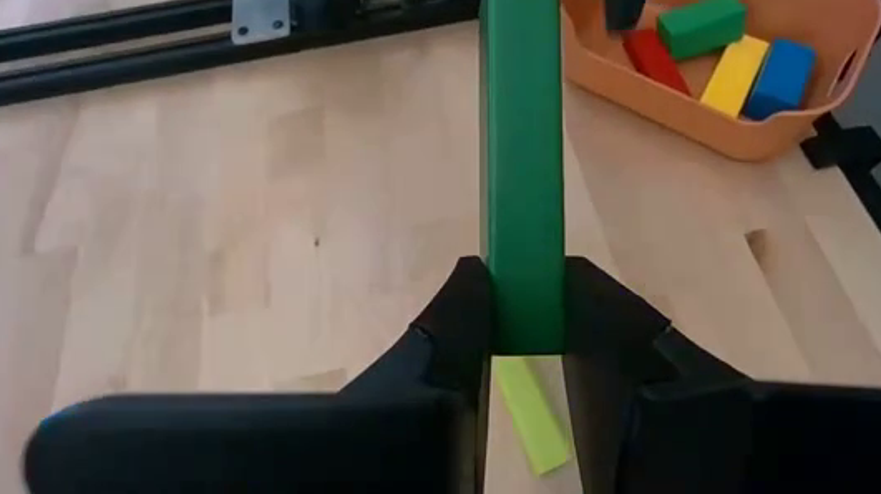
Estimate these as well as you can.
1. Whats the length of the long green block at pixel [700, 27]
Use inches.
2.7 inches
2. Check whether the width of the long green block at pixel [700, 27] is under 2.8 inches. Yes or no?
yes
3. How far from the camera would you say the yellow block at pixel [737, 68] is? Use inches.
16.6 inches
